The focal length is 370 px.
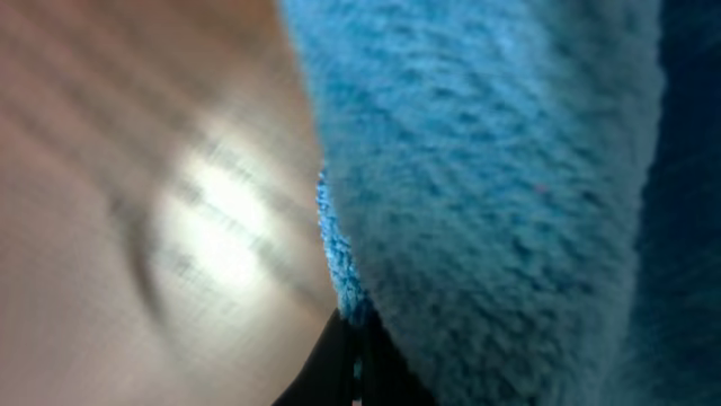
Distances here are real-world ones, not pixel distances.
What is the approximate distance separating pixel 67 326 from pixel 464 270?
0.409ft

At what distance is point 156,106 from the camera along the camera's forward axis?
0.287 feet

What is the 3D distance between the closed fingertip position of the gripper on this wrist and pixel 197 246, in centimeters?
4.9

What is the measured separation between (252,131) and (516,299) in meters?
0.07

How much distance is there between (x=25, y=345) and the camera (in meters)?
0.12

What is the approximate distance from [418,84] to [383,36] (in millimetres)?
12

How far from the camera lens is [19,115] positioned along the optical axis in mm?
93

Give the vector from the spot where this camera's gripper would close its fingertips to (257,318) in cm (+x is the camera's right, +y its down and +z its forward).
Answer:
(-2.9, -0.1, 1.0)

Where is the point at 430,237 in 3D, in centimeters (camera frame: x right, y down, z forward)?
(1.7, 0.8, 8.5)

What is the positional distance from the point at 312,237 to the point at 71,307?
8.4 cm

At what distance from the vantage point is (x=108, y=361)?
0.391ft

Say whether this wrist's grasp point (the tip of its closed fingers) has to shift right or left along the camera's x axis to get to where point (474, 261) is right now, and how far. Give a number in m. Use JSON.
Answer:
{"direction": "right", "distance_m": 0.027}

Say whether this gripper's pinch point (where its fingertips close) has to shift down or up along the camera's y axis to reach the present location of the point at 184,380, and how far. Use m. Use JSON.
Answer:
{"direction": "down", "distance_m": 0.023}

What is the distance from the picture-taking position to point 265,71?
3.22 inches

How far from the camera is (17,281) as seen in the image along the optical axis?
113 mm

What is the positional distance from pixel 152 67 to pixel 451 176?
0.241 feet

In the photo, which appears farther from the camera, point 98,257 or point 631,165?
point 98,257

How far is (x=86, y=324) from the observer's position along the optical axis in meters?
0.12

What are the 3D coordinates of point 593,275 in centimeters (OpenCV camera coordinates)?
(5.5, 1.7, 8.4)

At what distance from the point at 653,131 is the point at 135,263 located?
0.13 meters

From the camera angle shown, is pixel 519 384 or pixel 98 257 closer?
pixel 519 384

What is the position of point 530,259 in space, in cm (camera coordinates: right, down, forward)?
(3.9, 1.3, 8.3)

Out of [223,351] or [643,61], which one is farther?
[223,351]

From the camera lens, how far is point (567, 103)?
2.97 inches

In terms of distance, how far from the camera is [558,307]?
3.34 inches
